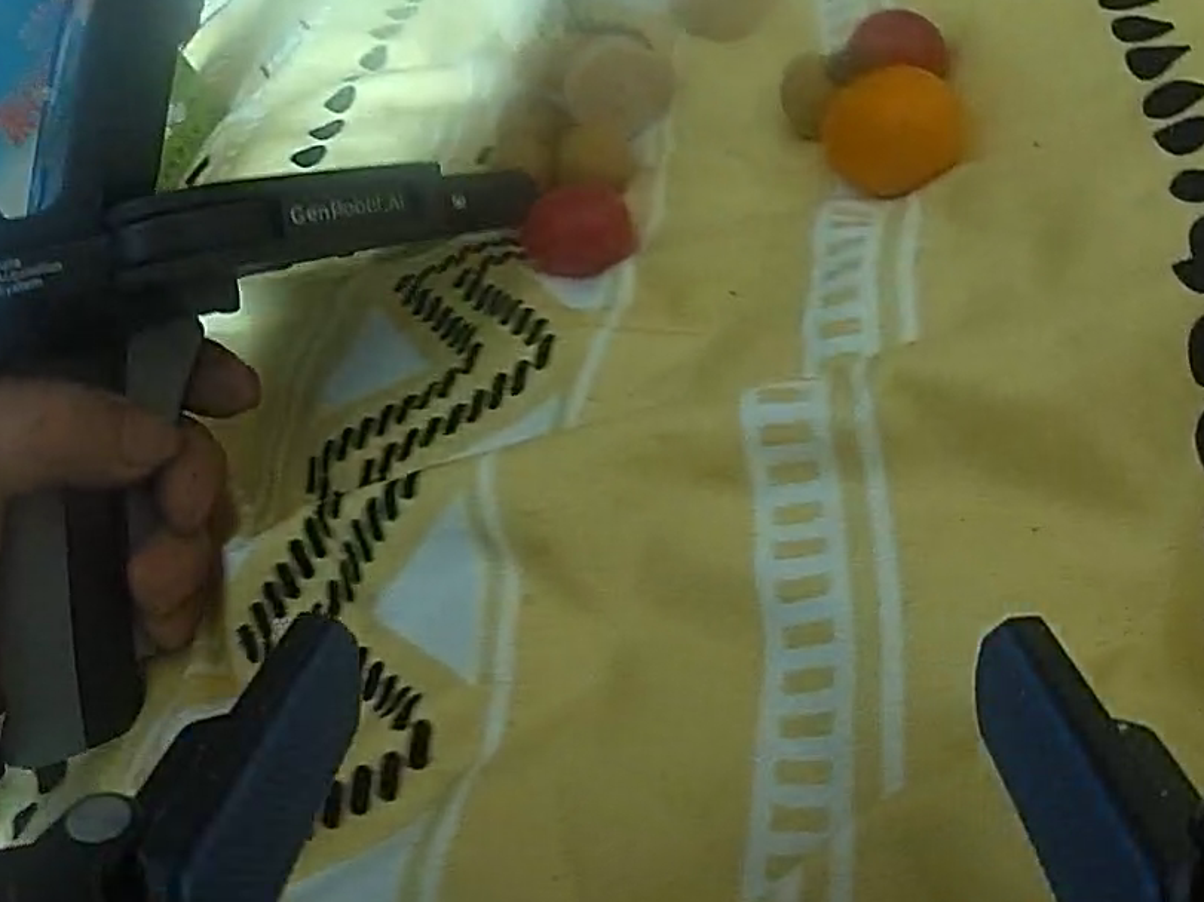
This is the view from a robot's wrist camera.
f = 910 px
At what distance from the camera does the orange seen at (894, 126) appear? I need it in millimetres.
Approximately 216 mm
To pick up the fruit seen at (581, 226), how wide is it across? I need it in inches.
Approximately 1.2 in
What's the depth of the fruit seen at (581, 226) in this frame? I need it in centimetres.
Approximately 25.3 cm
